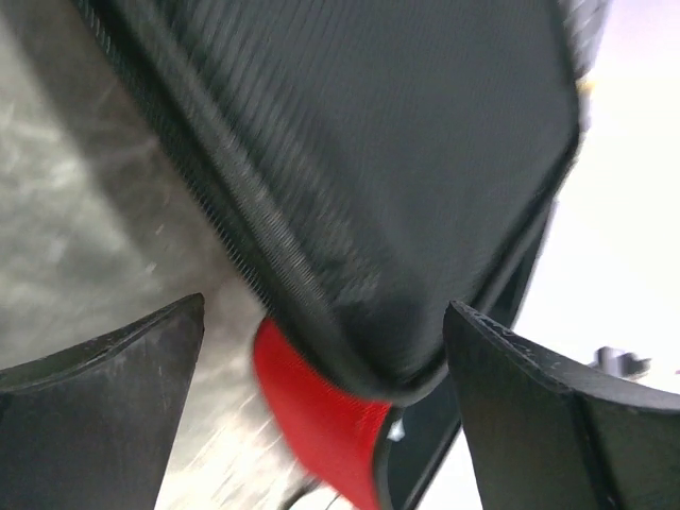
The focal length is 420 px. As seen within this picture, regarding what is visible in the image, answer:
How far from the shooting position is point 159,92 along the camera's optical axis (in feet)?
0.294

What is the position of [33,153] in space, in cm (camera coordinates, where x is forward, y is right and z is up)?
(11.3, -8.4, 2.9)

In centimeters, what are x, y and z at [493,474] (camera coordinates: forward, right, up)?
(10.0, 3.7, -5.2)

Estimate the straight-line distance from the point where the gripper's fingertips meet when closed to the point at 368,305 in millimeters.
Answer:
21

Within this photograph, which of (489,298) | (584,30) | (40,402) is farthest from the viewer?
(584,30)

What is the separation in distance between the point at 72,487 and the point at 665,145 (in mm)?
829

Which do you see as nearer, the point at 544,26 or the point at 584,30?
the point at 544,26

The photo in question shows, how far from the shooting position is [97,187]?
0.426ft

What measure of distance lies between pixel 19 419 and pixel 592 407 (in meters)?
0.088

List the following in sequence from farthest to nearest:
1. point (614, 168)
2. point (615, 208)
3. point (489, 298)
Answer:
point (615, 208) → point (614, 168) → point (489, 298)

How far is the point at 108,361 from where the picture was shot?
88mm

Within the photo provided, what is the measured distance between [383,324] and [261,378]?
0.118 meters

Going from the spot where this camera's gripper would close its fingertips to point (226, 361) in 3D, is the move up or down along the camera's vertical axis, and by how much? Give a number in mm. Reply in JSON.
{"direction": "down", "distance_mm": 36}

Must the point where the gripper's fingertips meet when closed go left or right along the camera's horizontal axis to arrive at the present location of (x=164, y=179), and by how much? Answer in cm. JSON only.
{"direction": "left", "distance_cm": 5.6}

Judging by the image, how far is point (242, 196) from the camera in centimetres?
10.0

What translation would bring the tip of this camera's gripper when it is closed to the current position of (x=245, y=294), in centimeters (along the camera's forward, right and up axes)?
(5.6, -4.0, -0.1)

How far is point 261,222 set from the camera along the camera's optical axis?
103 millimetres

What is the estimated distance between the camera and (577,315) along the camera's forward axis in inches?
34.43

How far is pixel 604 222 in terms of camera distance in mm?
817

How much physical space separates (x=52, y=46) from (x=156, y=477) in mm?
118

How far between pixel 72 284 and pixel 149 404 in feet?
0.180

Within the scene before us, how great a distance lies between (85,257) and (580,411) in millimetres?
141

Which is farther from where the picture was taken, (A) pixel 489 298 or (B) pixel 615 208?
(B) pixel 615 208

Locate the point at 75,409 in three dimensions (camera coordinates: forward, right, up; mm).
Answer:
(78, -50, -29)

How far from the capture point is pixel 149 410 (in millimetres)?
107

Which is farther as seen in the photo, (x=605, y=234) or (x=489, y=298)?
(x=605, y=234)

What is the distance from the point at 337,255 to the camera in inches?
4.92
